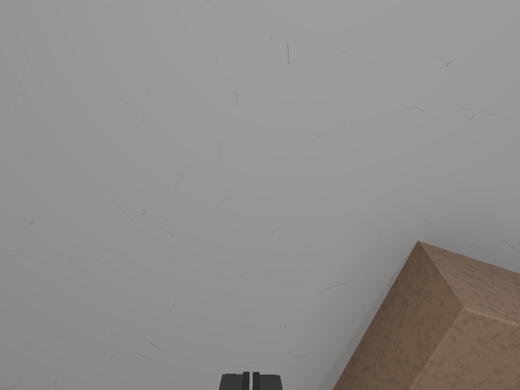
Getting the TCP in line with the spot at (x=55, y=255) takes 10.1 centimetres left and 0.0 centimetres up.
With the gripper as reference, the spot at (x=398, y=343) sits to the right.
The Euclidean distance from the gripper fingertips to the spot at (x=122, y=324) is 11.4 centimetres.
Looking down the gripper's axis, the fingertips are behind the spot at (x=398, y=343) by 4.6 centimetres.
